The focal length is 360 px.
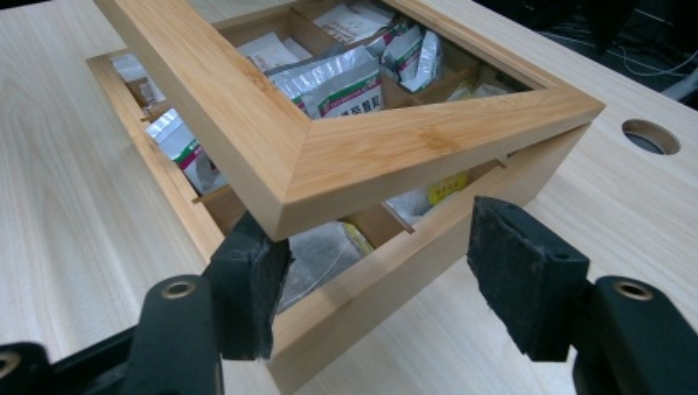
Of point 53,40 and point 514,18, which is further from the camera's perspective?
point 514,18

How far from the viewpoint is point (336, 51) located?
24.4 cm

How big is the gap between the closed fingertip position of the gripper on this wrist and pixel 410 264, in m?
0.057

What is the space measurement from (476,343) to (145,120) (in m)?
0.225

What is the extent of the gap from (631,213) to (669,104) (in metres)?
0.187

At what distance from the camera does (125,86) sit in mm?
233

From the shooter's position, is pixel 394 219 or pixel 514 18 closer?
pixel 394 219

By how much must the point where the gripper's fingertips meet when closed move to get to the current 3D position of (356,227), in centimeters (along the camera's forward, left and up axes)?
(8.7, 0.4, -1.1)

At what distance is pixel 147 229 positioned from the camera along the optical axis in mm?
238

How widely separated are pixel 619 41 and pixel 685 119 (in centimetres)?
186.1

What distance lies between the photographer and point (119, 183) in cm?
26.1

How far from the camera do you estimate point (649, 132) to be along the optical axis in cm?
35.1

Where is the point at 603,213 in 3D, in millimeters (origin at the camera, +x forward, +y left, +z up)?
(272, -195, -12)

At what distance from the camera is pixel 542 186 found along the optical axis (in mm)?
262

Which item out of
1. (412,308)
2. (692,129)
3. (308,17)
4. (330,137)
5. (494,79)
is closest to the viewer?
(330,137)

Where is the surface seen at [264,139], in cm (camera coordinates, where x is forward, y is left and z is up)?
(8.3, 2.0, 1.3)

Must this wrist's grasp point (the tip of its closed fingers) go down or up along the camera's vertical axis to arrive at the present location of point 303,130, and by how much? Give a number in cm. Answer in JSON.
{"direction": "up", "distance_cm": 2.3}

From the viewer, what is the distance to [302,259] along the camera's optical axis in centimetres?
17.3

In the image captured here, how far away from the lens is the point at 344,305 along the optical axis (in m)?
0.139

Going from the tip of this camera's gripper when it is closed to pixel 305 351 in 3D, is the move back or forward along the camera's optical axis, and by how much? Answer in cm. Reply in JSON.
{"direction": "forward", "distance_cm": 3.2}

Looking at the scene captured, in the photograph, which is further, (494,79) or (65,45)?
(65,45)

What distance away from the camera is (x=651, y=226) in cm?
26.7

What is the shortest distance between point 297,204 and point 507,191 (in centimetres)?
15.2

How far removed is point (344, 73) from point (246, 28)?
4.14 inches

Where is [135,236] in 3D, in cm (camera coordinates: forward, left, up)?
(23.5, 14.0, -2.6)

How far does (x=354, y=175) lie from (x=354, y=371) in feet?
0.472

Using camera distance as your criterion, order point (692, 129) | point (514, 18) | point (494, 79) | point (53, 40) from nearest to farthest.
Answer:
point (494, 79) < point (692, 129) < point (53, 40) < point (514, 18)
